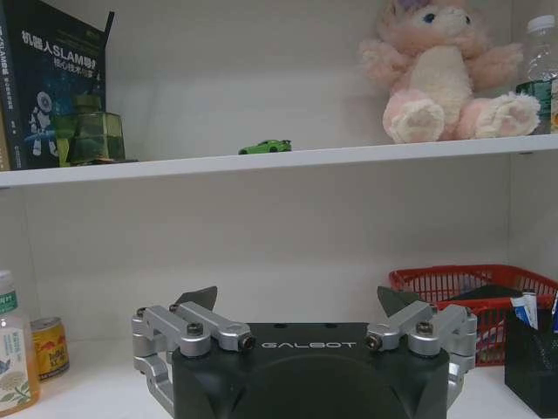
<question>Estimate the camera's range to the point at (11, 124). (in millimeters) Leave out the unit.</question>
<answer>479</answer>
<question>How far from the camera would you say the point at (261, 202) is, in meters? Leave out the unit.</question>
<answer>0.672</answer>
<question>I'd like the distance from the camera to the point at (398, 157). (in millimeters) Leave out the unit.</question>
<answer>423</answer>
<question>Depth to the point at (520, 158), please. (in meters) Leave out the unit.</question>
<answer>0.625</answer>
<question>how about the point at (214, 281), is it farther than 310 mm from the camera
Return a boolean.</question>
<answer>True</answer>
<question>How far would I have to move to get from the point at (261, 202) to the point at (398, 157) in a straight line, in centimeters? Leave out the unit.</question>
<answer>31.3</answer>
